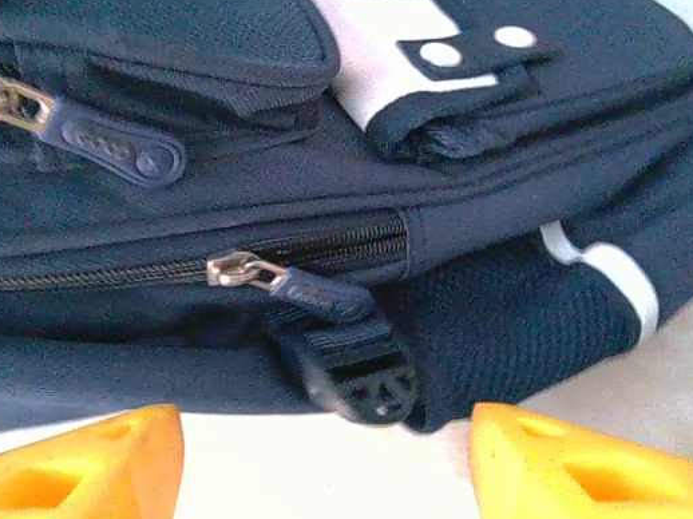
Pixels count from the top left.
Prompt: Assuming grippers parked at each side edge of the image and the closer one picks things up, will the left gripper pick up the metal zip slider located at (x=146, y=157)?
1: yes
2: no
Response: 1: yes

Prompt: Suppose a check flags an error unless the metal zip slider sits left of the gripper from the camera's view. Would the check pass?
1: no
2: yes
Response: 2: yes

